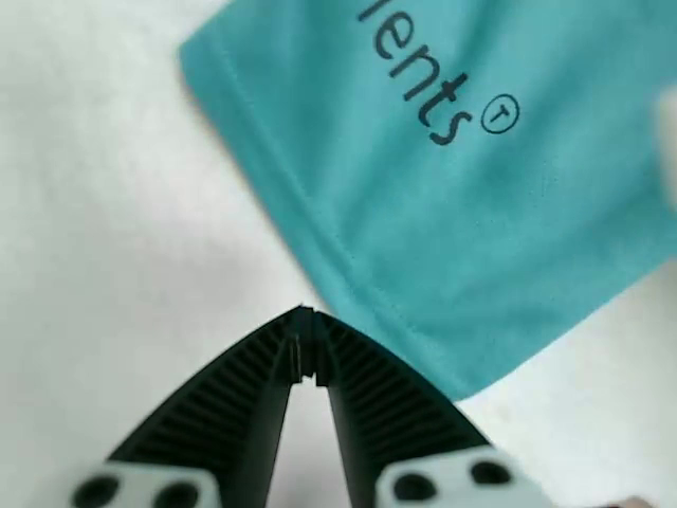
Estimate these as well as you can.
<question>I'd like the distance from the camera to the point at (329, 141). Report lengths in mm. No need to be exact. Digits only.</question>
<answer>154</answer>
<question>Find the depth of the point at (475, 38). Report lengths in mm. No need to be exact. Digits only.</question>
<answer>142</answer>
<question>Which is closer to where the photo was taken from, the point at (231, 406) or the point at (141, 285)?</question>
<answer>point at (231, 406)</answer>
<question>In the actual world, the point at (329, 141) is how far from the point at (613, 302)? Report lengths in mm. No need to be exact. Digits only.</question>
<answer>104</answer>
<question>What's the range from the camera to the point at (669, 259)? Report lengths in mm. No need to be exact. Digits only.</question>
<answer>148</answer>
